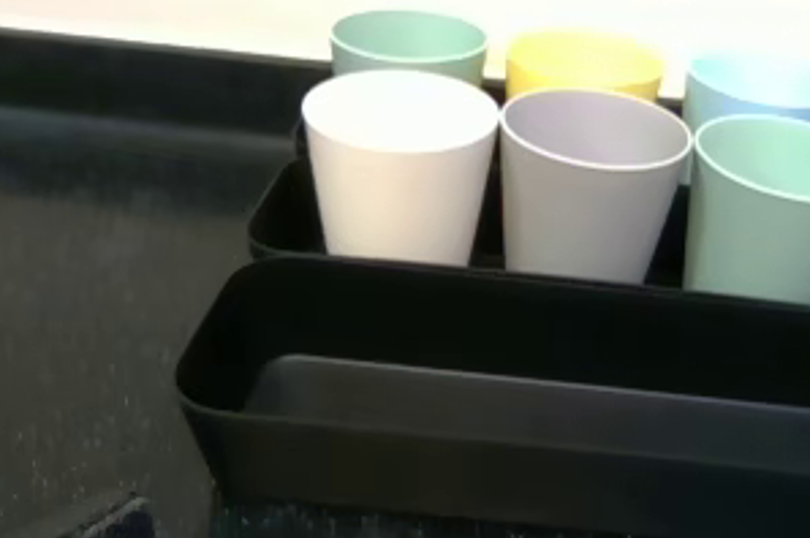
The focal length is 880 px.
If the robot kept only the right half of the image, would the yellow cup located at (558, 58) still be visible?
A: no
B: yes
B

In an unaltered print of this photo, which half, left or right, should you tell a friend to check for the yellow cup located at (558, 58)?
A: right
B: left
A

